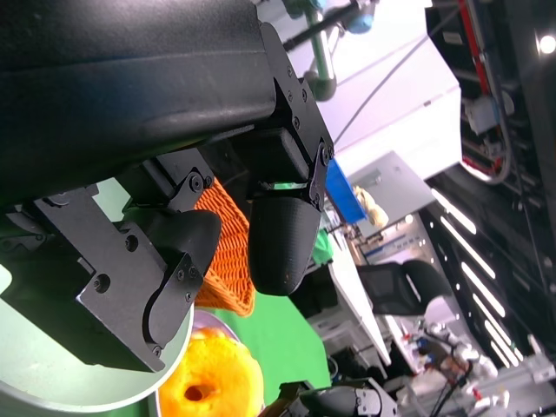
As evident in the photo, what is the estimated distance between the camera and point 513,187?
3.444 meters

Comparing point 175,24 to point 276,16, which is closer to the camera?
point 175,24

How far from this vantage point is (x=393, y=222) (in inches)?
48.80

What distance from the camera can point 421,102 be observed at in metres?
1.717

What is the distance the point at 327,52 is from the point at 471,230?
4.019m

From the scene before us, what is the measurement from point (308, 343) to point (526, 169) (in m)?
3.391

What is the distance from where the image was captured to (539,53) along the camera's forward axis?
2.448 meters

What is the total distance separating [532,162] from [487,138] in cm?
50.8

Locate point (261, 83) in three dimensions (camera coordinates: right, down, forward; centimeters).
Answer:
(-0.6, -3.2, 8.8)

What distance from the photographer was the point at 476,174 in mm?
3956

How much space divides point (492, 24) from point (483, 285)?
10.680 feet

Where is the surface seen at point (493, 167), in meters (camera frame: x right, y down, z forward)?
(2.262, -0.452, 3.644)

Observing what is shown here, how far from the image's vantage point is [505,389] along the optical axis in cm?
205.8

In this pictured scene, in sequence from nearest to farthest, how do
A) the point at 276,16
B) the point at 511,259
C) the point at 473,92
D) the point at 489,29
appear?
1. the point at 276,16
2. the point at 489,29
3. the point at 473,92
4. the point at 511,259

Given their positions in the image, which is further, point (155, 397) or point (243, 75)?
point (155, 397)

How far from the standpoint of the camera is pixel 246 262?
1.484 ft

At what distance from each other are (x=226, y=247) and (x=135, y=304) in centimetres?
39.5

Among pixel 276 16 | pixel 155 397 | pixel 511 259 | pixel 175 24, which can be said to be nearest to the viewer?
pixel 175 24

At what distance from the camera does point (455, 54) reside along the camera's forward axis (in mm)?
3369

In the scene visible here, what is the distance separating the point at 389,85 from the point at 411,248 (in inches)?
138.19

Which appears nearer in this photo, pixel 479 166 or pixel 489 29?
pixel 489 29

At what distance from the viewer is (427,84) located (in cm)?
171.3

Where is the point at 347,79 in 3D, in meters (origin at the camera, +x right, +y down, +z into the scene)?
(0.343, -0.704, 1.849)
